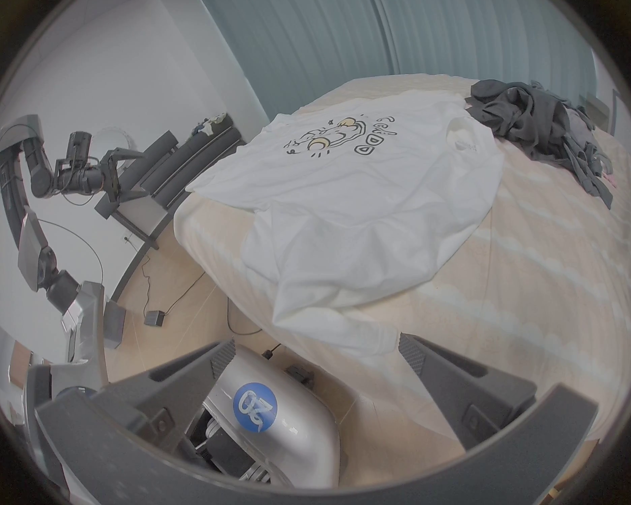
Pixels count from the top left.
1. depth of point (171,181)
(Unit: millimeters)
Point (171,181) sits about 1292 millimeters away.
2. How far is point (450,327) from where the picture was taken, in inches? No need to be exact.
4 inches.
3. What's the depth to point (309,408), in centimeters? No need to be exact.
It's roughly 25 centimeters from the lens.
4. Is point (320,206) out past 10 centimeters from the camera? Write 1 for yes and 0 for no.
1
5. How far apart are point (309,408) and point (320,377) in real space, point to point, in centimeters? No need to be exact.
24 centimeters
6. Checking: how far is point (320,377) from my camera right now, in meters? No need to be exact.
It's about 0.46 meters away.
